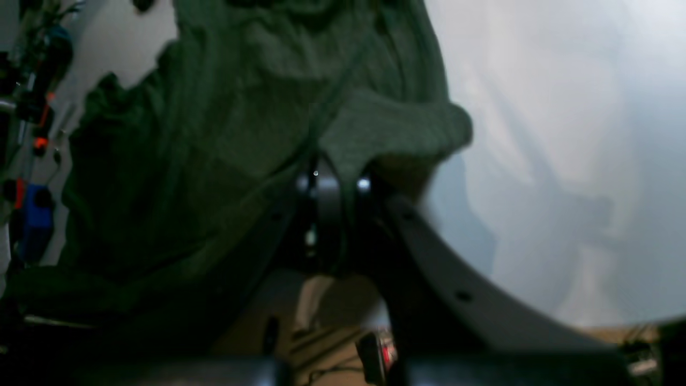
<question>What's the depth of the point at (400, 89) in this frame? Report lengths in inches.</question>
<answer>8.0 inches</answer>
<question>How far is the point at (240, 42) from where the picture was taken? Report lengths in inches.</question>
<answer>11.1 inches</answer>
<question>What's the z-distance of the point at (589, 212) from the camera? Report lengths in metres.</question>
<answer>0.144 metres</answer>
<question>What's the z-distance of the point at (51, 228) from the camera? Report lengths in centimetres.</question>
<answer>52.6 centimetres</answer>
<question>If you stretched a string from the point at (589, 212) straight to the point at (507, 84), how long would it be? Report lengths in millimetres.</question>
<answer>81 millimetres</answer>
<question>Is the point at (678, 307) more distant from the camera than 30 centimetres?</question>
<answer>no</answer>
